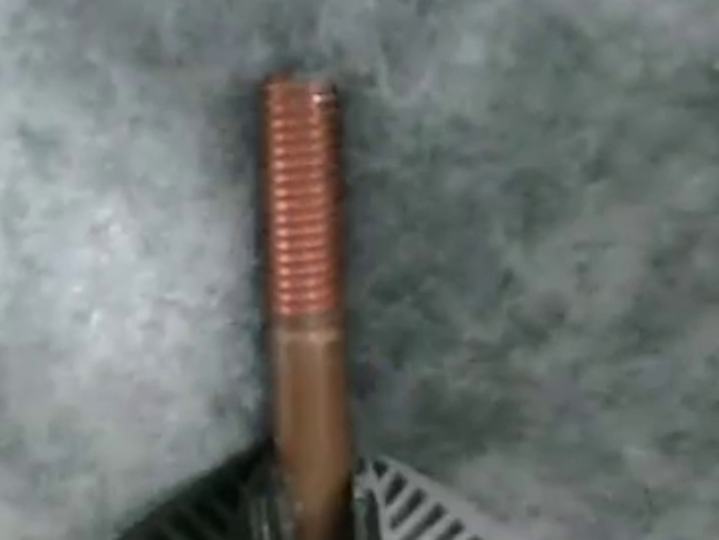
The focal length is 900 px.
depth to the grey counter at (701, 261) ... 10.0 centimetres
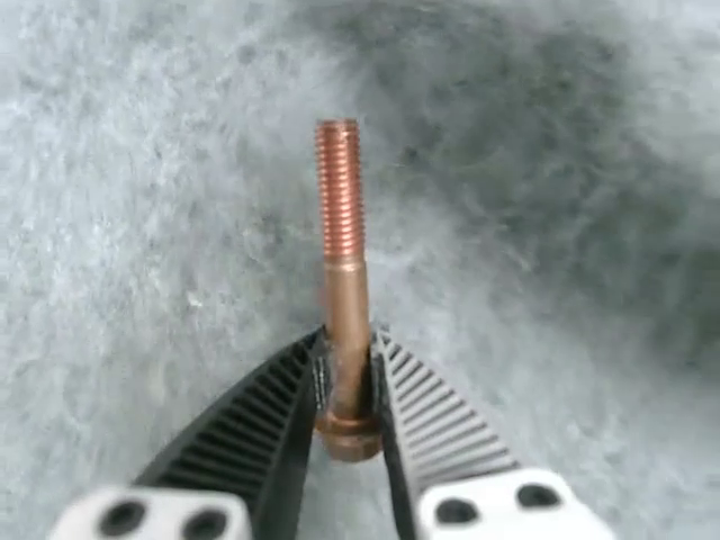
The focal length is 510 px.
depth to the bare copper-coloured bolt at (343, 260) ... 12.4 centimetres
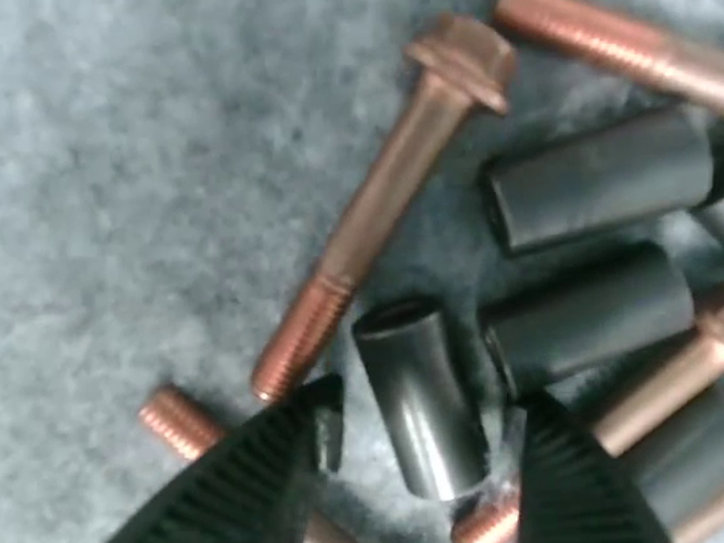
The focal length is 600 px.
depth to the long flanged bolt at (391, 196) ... 9.1 centimetres
